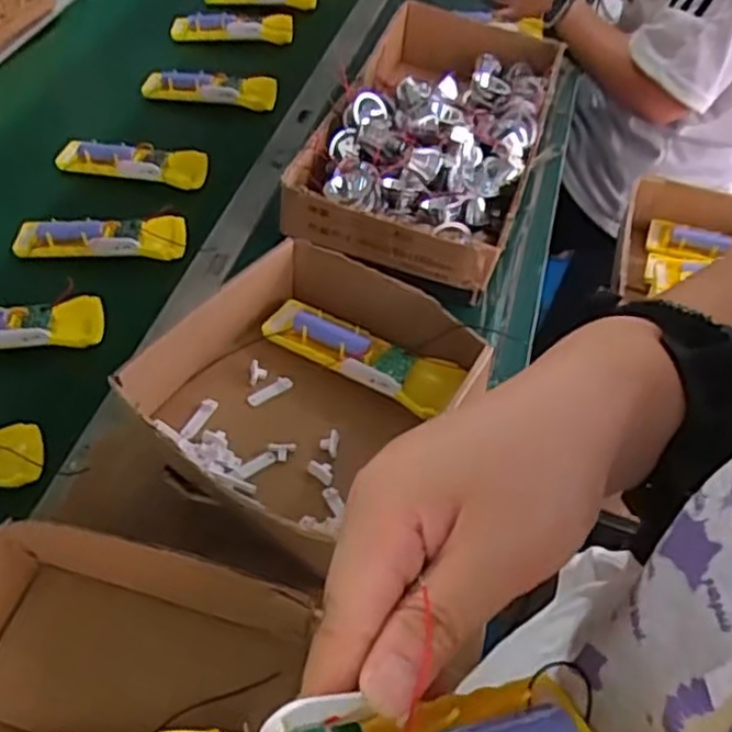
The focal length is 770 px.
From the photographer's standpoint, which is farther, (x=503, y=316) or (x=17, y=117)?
(x=17, y=117)

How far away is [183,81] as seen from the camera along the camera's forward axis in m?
0.95

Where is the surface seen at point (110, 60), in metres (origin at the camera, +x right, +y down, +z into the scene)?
(-0.372, -0.444, 1.105)

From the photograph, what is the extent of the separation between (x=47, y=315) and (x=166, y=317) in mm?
106

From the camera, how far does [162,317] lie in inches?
28.81

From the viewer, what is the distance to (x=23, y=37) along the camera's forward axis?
3.437 feet

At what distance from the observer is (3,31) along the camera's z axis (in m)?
1.01

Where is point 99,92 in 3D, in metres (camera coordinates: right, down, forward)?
(-0.383, -0.392, 1.090)

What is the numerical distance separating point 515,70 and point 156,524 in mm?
705

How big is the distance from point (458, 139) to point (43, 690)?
607mm

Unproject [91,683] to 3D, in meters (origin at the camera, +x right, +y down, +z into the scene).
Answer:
(-0.173, 0.200, 0.489)

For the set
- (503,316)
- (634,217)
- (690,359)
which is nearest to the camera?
(690,359)

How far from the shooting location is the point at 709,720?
21.0cm

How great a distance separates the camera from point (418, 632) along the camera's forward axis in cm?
20.2

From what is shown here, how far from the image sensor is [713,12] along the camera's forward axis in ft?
2.93

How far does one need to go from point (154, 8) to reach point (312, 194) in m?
0.63

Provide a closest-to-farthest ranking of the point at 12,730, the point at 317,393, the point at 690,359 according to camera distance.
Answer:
the point at 690,359 < the point at 12,730 < the point at 317,393

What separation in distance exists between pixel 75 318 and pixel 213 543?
0.837ft

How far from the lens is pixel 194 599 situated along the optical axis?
51.7 cm

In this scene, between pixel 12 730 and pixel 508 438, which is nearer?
pixel 508 438

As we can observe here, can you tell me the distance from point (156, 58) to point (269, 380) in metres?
0.71

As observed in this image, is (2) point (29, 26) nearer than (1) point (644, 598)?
No

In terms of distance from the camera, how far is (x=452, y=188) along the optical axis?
77.3 cm
